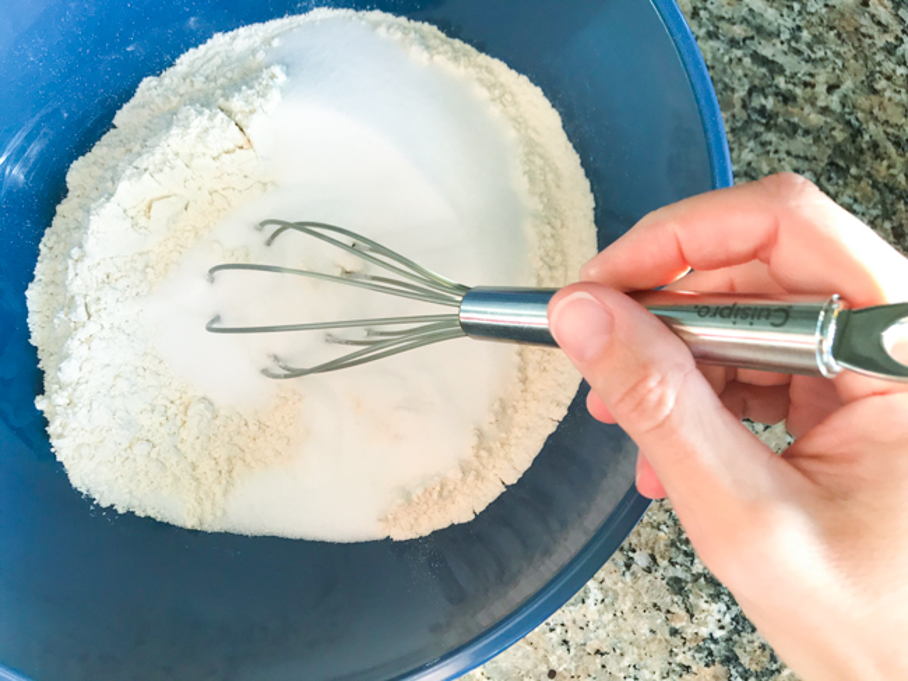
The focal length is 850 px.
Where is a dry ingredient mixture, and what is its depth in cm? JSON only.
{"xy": [330, 165], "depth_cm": 29.0}
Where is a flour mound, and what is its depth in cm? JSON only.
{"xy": [178, 211], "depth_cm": 28.5}
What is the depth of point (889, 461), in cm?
18.2
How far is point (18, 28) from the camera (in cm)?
28.2
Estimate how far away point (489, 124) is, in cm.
29.5
